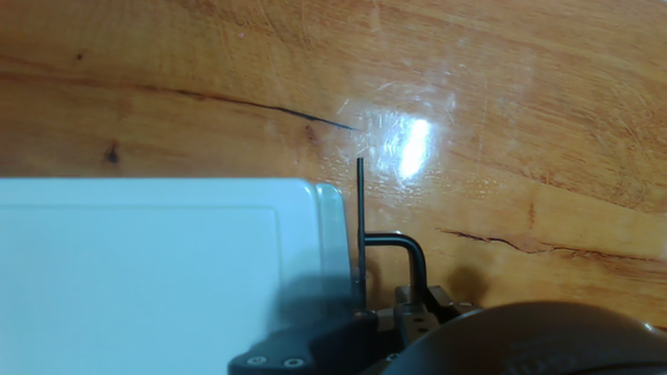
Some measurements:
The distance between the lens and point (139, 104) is 38.3 centimetres.
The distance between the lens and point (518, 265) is 36.5 centimetres.
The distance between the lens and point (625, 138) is 36.6 centimetres.
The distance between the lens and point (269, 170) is 37.6 centimetres.
